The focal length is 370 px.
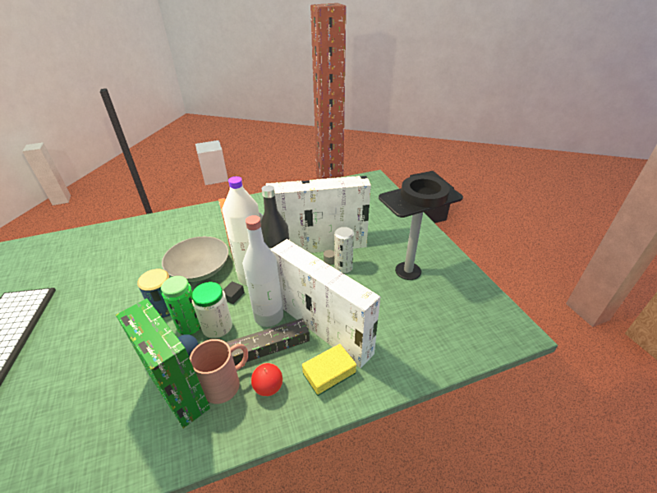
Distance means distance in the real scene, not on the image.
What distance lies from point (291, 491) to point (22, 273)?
1193 mm

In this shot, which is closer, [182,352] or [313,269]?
[182,352]

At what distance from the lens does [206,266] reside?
1112mm

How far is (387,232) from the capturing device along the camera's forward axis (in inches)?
48.71

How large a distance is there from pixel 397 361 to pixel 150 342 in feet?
1.71

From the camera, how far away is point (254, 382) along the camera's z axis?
77.0 centimetres

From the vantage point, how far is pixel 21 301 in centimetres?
99.7

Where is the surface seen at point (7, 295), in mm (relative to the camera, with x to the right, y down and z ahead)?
(-866, 132, 1012)

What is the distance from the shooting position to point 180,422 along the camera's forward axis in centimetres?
72.9

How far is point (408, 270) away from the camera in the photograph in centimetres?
107.2

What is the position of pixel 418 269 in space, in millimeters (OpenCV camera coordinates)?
(261, 66, 1088)

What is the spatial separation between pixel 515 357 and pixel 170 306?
2.621ft

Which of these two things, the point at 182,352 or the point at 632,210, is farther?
the point at 632,210

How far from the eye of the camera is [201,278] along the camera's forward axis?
1.02m

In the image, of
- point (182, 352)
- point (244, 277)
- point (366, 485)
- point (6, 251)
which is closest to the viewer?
point (182, 352)

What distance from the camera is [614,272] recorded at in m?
1.83

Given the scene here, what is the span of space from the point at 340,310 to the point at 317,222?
37.3cm

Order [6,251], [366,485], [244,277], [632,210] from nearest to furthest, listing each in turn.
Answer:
[244,277] < [6,251] < [366,485] < [632,210]

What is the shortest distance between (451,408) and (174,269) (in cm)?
133.6

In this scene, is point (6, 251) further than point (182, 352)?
Yes

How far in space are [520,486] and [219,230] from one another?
1.48 meters

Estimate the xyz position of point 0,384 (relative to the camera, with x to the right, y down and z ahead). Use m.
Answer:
(-0.718, 0.301, 0.820)

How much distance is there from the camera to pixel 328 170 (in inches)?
97.58
